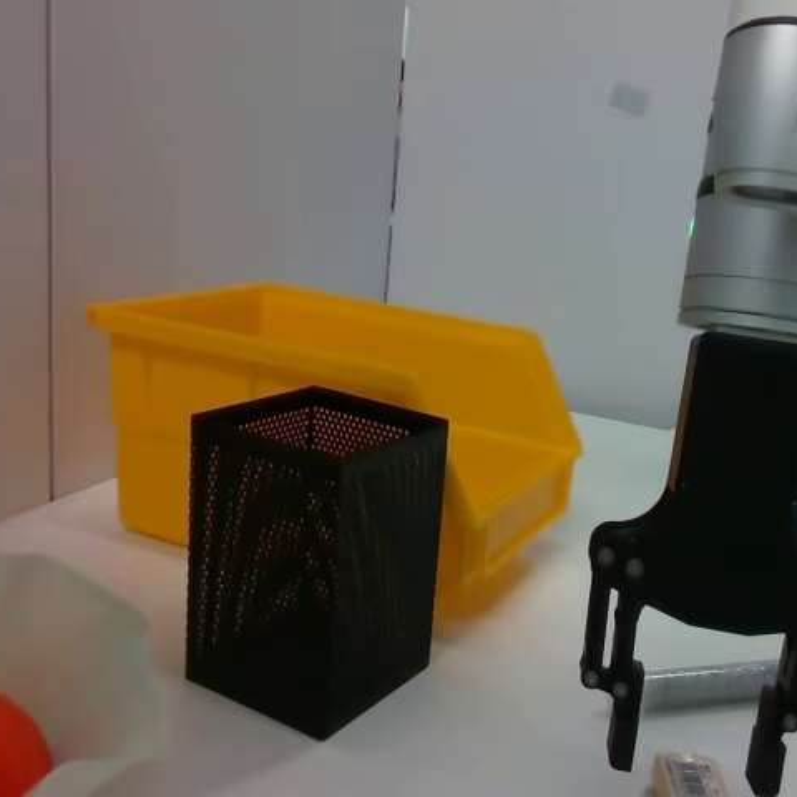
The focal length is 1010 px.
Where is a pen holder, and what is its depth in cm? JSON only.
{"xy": [317, 482], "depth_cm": 35.0}
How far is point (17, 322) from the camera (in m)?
0.52
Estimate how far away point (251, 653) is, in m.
0.38
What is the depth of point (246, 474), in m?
0.36
